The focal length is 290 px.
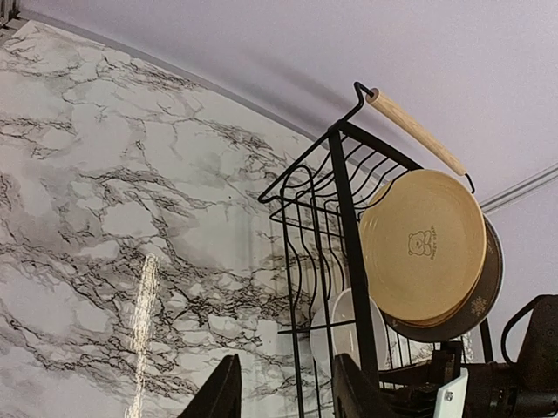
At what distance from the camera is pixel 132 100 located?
32.2 cm

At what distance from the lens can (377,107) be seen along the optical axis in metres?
0.270

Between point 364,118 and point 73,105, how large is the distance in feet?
1.530

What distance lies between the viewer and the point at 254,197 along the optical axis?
38.3 centimetres

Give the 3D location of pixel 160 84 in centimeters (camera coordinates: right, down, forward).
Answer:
(-17.2, -18.3, 35.9)

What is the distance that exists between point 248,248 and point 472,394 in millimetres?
284

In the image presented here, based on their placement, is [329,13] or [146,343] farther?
[329,13]

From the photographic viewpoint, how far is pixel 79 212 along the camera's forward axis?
23.9 cm

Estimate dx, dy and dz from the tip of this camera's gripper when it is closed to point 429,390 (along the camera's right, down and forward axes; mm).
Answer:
(94, 62, 61)

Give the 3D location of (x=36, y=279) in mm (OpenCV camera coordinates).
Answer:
(-217, 57, 190)

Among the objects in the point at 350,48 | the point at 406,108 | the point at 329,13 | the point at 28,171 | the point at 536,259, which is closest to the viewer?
the point at 28,171

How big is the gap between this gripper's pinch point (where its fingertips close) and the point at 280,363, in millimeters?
243

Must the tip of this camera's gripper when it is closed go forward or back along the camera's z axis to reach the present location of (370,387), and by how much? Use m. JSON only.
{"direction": "back", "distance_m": 0.025}

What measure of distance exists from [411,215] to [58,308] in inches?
16.53

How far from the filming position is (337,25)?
35.8 centimetres

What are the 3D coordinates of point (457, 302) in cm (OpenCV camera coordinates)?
(19.9, 10.1, 28.9)

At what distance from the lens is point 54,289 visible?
0.651 feet

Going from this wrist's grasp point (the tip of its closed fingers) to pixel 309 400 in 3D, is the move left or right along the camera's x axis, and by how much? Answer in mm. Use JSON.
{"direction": "right", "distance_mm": 29}

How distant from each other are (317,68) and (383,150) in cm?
19.0

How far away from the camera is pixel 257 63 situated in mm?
412

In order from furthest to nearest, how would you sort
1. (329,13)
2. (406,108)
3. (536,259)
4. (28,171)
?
(536,259), (406,108), (329,13), (28,171)

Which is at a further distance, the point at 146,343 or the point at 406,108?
the point at 406,108

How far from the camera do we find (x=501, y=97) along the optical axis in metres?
0.434

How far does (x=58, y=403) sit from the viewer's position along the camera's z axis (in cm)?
16.0

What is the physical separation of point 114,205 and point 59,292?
0.104m

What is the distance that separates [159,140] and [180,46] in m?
0.171

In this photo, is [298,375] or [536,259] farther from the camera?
[536,259]
